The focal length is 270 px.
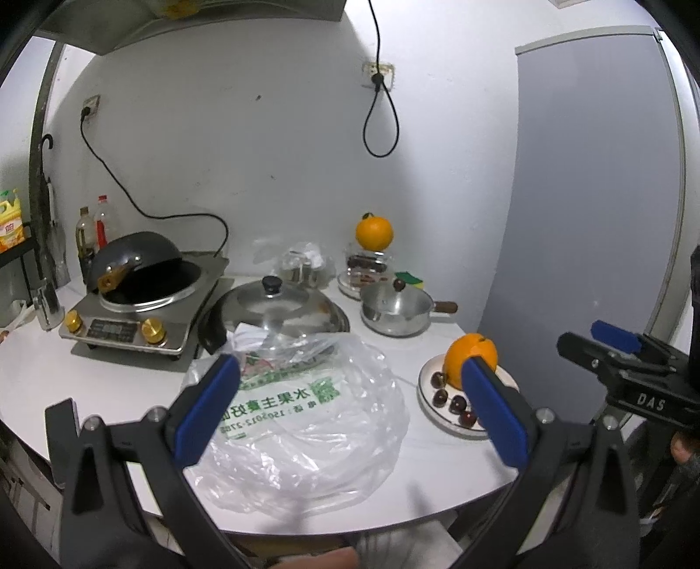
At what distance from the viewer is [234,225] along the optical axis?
2.387 feet

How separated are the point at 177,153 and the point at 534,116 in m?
1.150

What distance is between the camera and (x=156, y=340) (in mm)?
338

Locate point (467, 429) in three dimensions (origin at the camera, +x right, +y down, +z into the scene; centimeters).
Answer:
(16.2, 19.8, 29.9)

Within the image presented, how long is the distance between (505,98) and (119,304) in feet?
4.161

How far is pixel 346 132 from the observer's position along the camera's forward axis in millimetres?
678

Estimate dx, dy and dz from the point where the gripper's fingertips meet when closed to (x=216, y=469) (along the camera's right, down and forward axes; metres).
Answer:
(-0.151, 0.177, 0.092)

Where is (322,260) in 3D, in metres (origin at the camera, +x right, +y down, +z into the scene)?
(-0.069, -0.058, 0.690)

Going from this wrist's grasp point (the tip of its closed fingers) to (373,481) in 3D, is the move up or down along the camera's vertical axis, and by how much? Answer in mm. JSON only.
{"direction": "down", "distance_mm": 203}

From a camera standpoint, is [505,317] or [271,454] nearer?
[271,454]

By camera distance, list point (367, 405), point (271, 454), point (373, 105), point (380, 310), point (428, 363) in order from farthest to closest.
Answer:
point (373, 105)
point (380, 310)
point (428, 363)
point (367, 405)
point (271, 454)

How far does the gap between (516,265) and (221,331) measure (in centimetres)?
79.7

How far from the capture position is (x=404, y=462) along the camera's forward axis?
11.27 inches

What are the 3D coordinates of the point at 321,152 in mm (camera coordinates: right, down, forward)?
(-76, -369, 690)

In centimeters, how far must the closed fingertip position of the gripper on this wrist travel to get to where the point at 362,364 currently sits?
25.8

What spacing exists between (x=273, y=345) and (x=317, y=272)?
14.56 inches

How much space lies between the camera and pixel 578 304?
0.432 meters

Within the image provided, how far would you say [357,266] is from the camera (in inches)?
28.00

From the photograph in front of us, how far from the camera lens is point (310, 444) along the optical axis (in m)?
0.304

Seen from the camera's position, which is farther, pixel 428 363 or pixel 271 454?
pixel 428 363

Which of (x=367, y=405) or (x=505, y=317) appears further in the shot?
(x=505, y=317)

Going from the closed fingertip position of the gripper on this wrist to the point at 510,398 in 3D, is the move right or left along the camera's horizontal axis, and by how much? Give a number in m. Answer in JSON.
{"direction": "right", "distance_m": 0.057}

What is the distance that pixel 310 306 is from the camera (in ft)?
1.757

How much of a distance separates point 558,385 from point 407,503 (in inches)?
18.20

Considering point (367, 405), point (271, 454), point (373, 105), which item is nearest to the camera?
point (271, 454)

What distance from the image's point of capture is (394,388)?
0.351m

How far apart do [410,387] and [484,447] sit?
168mm
